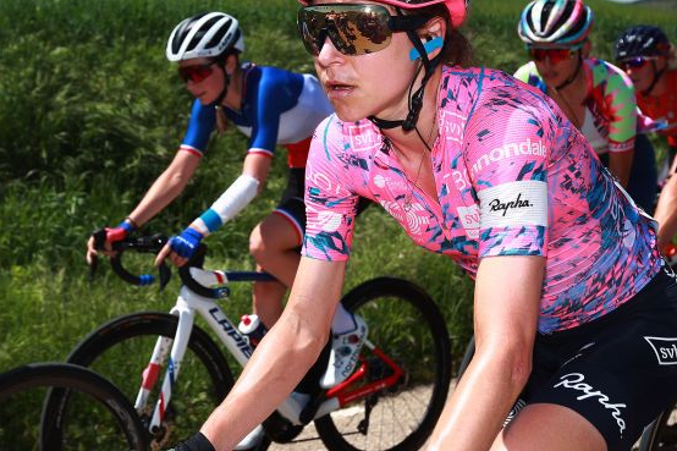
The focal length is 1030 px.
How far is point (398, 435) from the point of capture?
5.97m

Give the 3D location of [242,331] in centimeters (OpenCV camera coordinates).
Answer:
(-51, 57, 548)

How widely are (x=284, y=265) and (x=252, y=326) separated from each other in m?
0.42

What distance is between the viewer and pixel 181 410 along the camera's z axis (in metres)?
5.52

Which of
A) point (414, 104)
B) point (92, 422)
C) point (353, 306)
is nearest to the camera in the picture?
point (414, 104)

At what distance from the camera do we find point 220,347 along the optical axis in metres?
6.38

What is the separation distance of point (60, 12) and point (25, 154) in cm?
635

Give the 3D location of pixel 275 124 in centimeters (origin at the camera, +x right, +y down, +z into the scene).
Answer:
(-33, -53, 549)

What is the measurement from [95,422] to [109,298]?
2665 millimetres

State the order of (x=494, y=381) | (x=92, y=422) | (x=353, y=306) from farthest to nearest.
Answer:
(x=353, y=306)
(x=92, y=422)
(x=494, y=381)

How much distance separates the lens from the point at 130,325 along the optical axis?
4.94 m

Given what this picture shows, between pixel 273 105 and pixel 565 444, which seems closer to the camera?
pixel 565 444

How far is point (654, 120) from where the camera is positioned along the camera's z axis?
871cm

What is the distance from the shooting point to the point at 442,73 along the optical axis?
2581 mm

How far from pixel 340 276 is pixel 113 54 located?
12750 mm

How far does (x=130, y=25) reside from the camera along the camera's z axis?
711 inches

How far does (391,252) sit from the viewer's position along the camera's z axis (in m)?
8.67

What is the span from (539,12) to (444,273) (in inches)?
102

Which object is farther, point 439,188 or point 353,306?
point 353,306

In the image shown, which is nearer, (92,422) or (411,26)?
(411,26)

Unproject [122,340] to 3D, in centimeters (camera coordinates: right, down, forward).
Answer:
(-106, 57, 504)

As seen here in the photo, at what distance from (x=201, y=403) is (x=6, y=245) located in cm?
471

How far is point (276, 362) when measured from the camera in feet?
8.16
